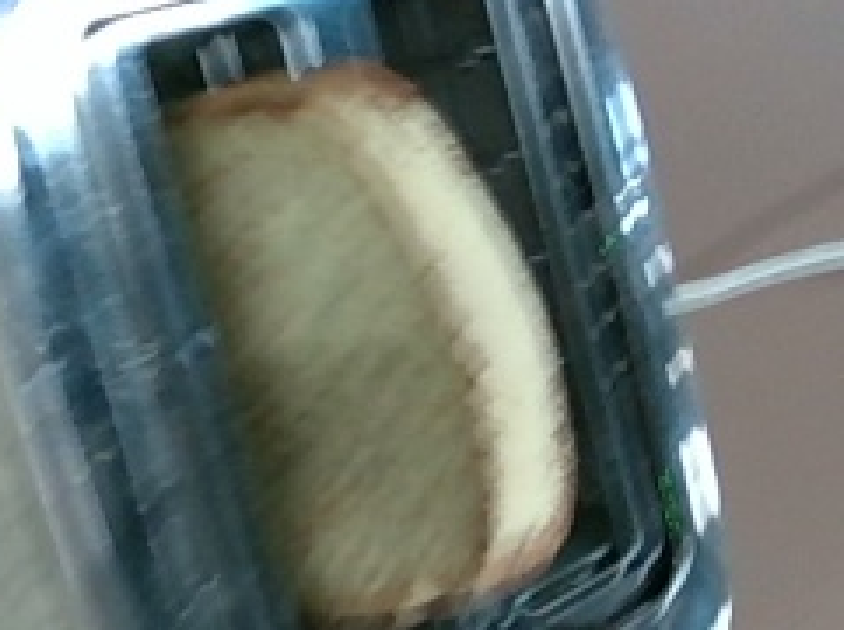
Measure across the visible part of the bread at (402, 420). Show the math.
True span ≈ 11.1 cm
Edge pixels: (321, 70), (449, 618)
Span in pixels = √((449 - 321)² + (618 - 70)²) = 563 px
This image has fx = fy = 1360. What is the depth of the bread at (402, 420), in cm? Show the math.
Depth = focal length · true span / span in pixels = 1360 · 11.1 / 563 = 26.8 cm
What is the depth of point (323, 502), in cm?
26.2
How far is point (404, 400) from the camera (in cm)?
25.0
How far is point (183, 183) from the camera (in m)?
0.257
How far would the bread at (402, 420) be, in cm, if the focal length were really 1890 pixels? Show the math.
Depth = focal length · true span / span in pixels = 1890 · 11.1 / 563 = 37.3 cm
